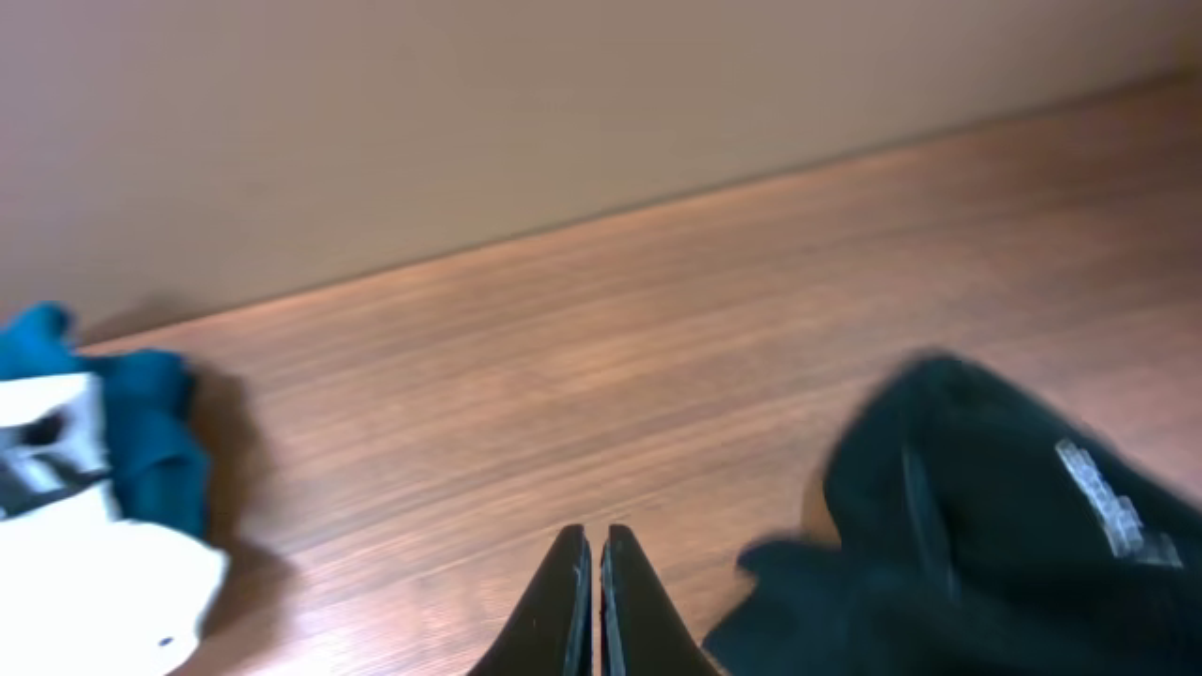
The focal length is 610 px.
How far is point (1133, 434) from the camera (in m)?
0.430
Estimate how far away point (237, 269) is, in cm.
51.0
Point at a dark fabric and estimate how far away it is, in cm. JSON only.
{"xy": [156, 457], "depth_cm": 37.8}
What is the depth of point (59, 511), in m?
0.340
